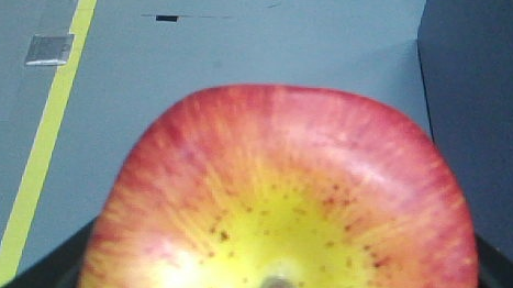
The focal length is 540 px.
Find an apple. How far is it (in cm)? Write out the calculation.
Pixel: (282, 247)
Endpoints: (90, 240), (474, 240)
Apparent size = 474 - 90 = 384 px
True size ≈ 6.8 cm
Distance from the camera = focal length × true size / apparent size = 540 × 6.8 / 384 = 9.6 cm
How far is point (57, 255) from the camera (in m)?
0.102
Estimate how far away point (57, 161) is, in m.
1.339
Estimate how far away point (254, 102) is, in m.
0.102
